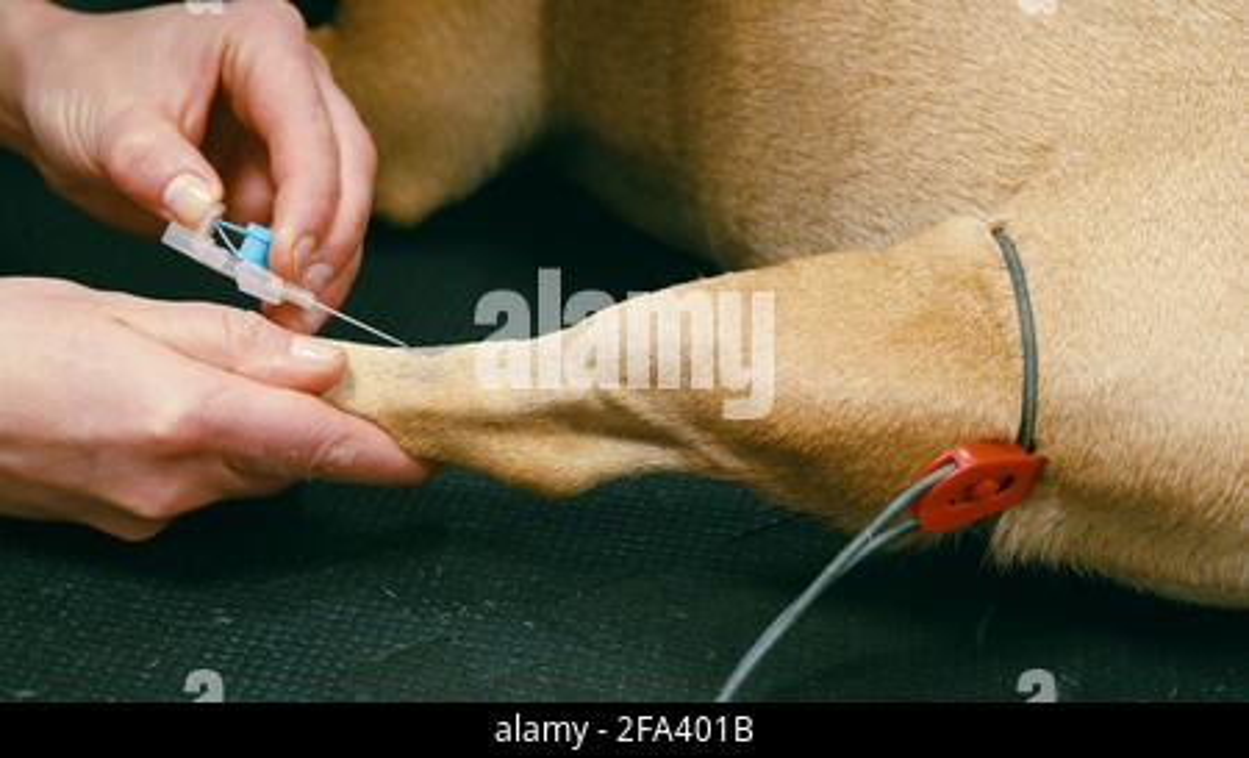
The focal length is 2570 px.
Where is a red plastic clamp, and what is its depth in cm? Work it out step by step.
Pixel: (975, 484)
Edge pixels: (914, 515), (1042, 456)
Size in pixels = sqrt((1042 - 914)^2 + (515 - 456)^2) = 141 px
Physical size ≈ 3.6 cm
Depth = focal length * physical size / size in pixels = 2570 * 3.6 / 141 = 65.6 cm
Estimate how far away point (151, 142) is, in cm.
70.8
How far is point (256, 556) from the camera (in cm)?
71.3
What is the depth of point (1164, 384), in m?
0.653
